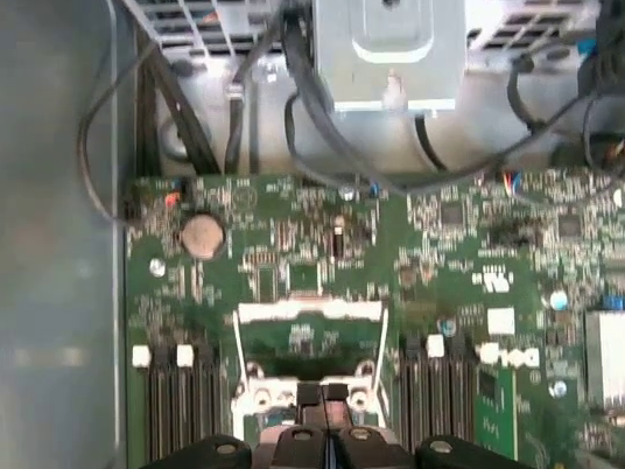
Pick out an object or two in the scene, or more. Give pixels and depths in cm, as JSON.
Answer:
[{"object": "silver cpu cover", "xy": [268, 312], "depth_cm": 22.7}]

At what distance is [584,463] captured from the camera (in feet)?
0.683

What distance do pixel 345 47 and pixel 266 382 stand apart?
150 mm

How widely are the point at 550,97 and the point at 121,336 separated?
253 mm

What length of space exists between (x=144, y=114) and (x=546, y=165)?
0.698 ft

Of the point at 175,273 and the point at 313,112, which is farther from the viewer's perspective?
the point at 175,273

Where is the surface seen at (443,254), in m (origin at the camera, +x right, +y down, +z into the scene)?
(0.064, 0.010, 0.230)

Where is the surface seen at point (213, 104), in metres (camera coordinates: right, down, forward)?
(-0.053, -0.070, 0.245)

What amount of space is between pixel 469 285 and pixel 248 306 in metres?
0.108

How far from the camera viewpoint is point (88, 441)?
0.190 meters

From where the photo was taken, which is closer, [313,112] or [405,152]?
[313,112]

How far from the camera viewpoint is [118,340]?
0.219 m

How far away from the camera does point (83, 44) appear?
19.0cm

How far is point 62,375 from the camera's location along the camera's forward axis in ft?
0.560

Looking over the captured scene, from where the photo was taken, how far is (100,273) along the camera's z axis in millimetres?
205

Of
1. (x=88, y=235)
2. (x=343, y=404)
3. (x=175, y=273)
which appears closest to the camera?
(x=343, y=404)

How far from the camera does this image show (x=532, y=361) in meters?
0.231

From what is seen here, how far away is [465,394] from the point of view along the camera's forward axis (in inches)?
8.86
